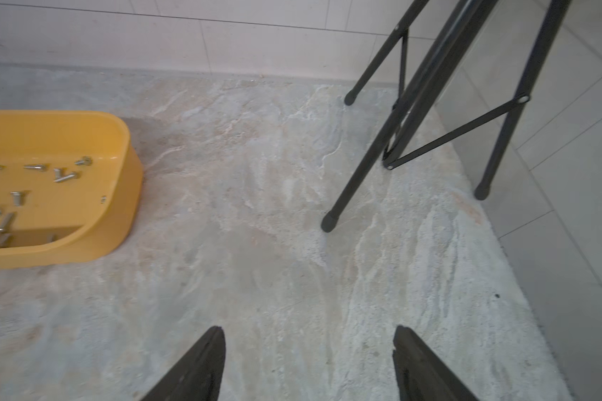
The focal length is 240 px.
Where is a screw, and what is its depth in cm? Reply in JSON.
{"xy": [41, 167], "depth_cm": 30.9}
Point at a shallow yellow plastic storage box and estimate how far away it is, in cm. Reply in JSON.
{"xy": [79, 212], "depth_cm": 29.0}
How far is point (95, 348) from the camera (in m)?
0.231
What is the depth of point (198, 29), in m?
0.414
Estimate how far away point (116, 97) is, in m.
0.395
